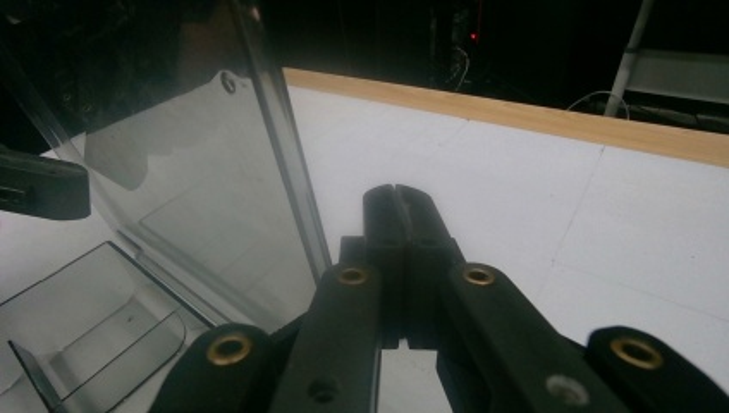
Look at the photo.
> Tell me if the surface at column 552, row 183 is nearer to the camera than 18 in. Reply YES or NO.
YES
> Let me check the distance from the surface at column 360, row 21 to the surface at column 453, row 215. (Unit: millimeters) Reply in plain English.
A straight line from the surface at column 360, row 21 to the surface at column 453, row 215 would be 1265 mm long.
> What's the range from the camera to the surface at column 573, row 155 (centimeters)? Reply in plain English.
The range from the camera to the surface at column 573, row 155 is 30.3 cm.
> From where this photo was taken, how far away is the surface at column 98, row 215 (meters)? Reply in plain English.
From where the picture was taken, the surface at column 98, row 215 is about 0.308 m away.
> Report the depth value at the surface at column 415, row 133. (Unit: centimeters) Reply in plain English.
Measured from the camera, the surface at column 415, row 133 is 36.2 cm away.
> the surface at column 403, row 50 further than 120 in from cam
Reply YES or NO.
NO
